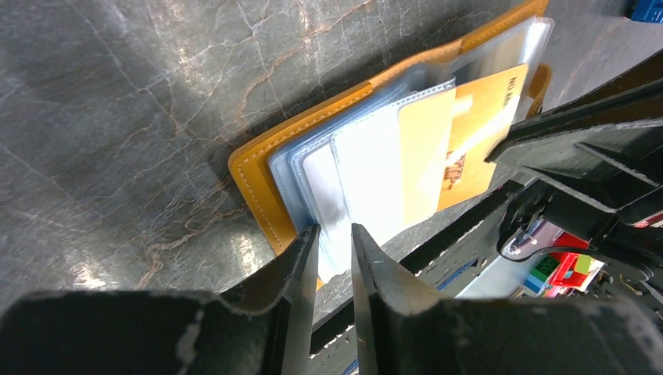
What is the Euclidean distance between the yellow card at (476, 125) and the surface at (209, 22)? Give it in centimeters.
11.1 centimeters

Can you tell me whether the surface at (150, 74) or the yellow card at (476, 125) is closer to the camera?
the surface at (150, 74)

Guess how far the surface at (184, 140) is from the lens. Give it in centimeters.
9.8 centimeters

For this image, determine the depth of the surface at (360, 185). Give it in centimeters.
13.9 centimeters

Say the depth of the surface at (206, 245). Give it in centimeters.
12.2 centimeters

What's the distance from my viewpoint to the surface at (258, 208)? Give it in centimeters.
12.2 centimeters

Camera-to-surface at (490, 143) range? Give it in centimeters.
15.9 centimeters

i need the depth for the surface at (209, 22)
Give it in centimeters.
8.7 centimeters

